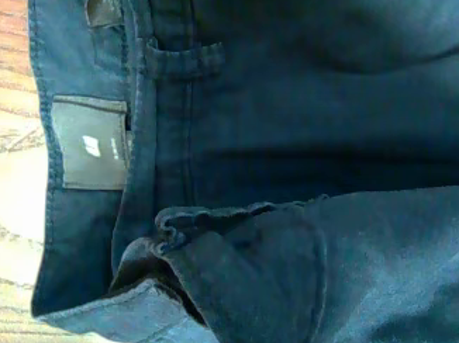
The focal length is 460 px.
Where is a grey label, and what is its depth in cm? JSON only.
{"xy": [87, 117], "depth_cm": 19.5}
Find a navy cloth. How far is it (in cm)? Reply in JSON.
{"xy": [454, 232], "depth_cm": 19.1}
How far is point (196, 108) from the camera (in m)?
0.20
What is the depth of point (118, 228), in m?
0.20
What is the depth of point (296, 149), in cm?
20.9
